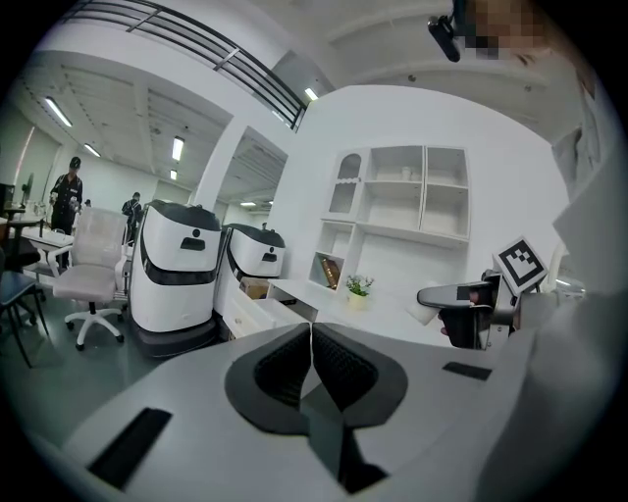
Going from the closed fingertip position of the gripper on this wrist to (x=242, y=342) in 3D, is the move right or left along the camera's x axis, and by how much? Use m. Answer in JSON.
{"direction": "left", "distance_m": 0.048}

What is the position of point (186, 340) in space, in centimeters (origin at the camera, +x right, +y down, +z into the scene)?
(-85.4, 61.8, 74.9)

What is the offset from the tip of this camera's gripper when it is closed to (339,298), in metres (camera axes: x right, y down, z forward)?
(0.164, 0.238, 0.769)

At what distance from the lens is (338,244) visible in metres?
1.316

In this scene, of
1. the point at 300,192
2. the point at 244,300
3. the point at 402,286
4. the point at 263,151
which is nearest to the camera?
the point at 244,300

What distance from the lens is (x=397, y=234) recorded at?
36.70 inches

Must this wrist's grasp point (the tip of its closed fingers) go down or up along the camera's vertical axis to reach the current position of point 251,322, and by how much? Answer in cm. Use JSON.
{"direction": "down", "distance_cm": 21.7}

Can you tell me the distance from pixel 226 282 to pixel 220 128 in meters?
2.500

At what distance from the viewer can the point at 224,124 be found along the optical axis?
1686 millimetres

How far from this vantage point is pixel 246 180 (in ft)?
12.920

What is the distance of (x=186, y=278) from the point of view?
0.783 m

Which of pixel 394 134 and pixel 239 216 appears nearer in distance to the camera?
pixel 394 134

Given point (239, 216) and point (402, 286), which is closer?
point (402, 286)

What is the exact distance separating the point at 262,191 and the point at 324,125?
3265 millimetres

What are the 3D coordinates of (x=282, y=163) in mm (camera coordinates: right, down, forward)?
(-590, -1804, 2737)

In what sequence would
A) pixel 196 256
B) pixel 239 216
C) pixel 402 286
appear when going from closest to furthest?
1. pixel 196 256
2. pixel 402 286
3. pixel 239 216

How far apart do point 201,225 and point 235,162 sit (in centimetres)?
303.4

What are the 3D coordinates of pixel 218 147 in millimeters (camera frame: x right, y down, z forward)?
(-1070, -1203, 1340)

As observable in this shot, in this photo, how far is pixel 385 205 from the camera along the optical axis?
3.608 feet

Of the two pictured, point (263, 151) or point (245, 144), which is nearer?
point (245, 144)

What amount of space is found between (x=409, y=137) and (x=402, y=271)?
47.02 inches

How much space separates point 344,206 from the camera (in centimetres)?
104.2

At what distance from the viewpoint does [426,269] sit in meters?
0.852

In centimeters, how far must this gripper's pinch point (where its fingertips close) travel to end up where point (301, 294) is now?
68.7

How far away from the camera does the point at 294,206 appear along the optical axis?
1752 mm

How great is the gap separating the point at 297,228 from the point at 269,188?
317.2 centimetres

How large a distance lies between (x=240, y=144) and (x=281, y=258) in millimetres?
2235
